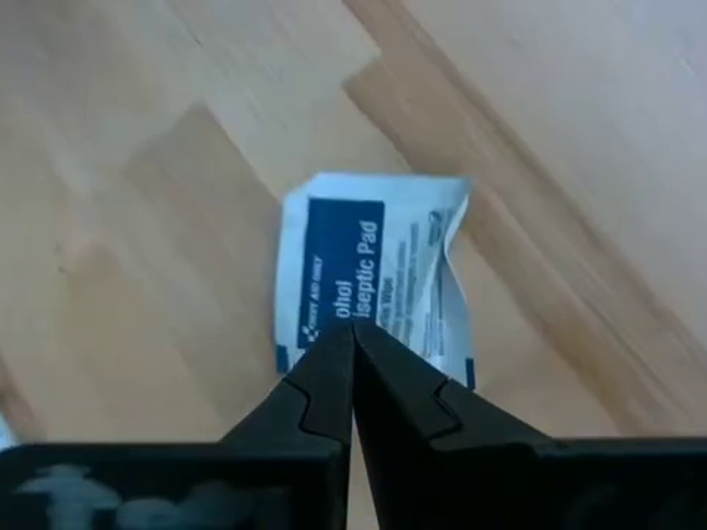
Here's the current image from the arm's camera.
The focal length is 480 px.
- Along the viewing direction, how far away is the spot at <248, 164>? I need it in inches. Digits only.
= 4.7
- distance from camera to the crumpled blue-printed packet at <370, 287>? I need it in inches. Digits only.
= 4.5
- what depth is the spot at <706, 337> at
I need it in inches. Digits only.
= 4.4
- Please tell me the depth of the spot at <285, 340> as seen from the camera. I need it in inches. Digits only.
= 4.6
